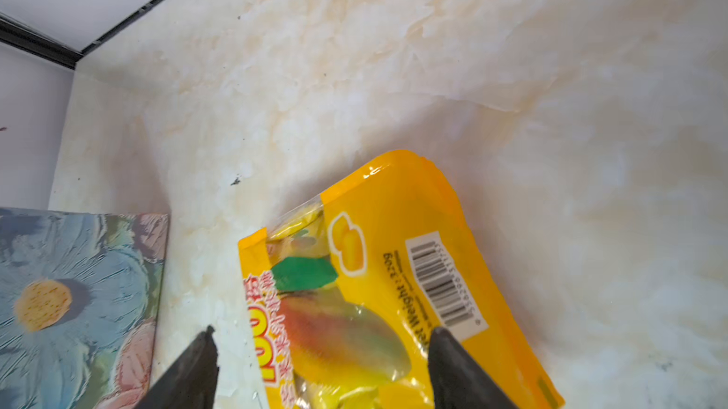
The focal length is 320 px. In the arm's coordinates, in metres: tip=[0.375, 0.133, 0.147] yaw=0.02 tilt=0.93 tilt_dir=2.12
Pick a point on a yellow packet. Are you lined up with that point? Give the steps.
Yellow packet: pixel (344, 325)
Spot straight below the gripper: (392, 320)
Gap right in the image ≈ -0.026 m
Gap up in the image ≈ -0.003 m
Image right, in the arm's axes = (cos(yaw), sin(yaw)) = (cos(0.02), sin(0.02)) = (1.000, 0.020)
Image up, in the arm's axes = (-sin(yaw), cos(yaw)) = (-0.020, 1.000)
Move = gap right × image right + gap up × image up = -0.026 × (1.000, 0.020) + (-0.003) × (-0.020, 1.000) = (-0.026, -0.004) m
New position = tip + move = (0.375, 0.133) + (-0.026, -0.004) = (0.349, 0.129) m
Length of the move = √((-0.026)² + (-0.004)²) = 0.026 m
Lined up (within 0.02 m)? 0.026 ≥ 0.02, so no
